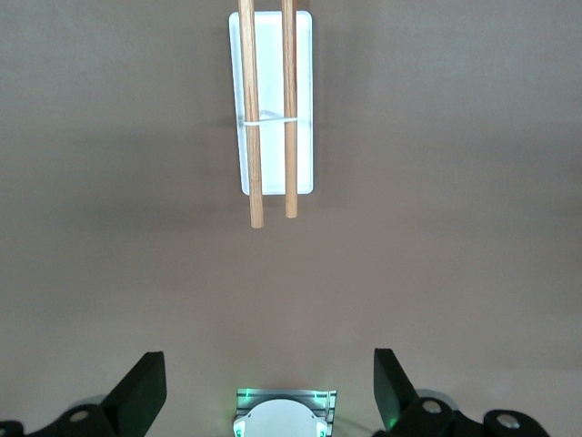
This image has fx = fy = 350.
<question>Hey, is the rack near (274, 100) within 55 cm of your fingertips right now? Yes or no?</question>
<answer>yes</answer>
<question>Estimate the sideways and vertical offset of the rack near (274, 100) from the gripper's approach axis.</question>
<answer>left 1.6 cm and up 19.7 cm</answer>
